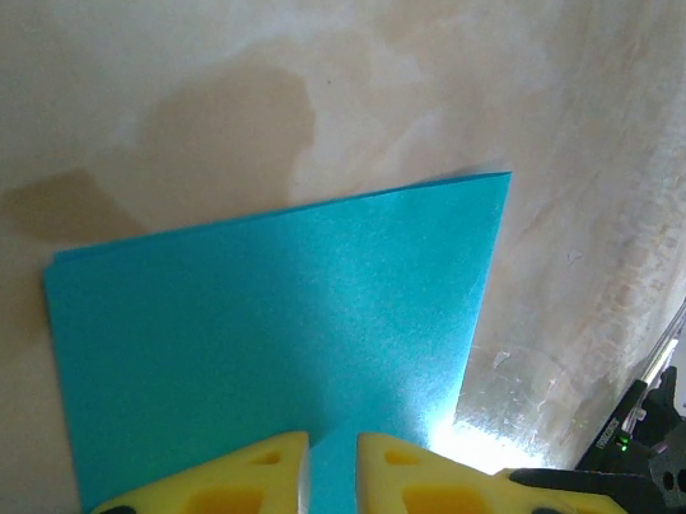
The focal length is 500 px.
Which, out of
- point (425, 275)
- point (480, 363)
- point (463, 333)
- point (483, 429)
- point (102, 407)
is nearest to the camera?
point (102, 407)

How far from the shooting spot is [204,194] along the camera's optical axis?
0.201 feet

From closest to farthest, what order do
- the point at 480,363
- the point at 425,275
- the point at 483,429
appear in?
the point at 425,275, the point at 480,363, the point at 483,429

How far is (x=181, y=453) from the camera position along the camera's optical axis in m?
0.07

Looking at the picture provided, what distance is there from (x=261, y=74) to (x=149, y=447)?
0.05 meters

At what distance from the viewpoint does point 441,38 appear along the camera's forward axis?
0.09 metres

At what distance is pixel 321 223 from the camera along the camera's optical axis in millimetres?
78

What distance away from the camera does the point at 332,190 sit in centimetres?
7.8

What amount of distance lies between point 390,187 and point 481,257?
0.04 meters

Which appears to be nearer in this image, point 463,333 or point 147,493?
point 147,493

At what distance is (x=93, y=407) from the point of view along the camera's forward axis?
0.06m

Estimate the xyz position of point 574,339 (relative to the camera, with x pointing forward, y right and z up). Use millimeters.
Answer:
(232, 107, -38)

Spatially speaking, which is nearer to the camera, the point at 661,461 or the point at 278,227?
the point at 278,227

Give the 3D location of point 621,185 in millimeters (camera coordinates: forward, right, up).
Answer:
(204, 112, 29)

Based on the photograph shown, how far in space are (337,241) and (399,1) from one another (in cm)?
3.7

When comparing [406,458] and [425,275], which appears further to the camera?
[425,275]

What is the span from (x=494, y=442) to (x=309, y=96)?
0.17 metres

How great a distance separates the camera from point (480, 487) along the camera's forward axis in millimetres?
69

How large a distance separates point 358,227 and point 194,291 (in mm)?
31

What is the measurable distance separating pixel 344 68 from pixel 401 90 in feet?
0.05

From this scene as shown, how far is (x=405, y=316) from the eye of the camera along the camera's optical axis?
0.10m

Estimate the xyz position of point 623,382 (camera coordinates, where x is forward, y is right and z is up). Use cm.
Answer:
(40.9, 22.9, -10.2)

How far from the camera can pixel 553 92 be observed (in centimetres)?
12.7
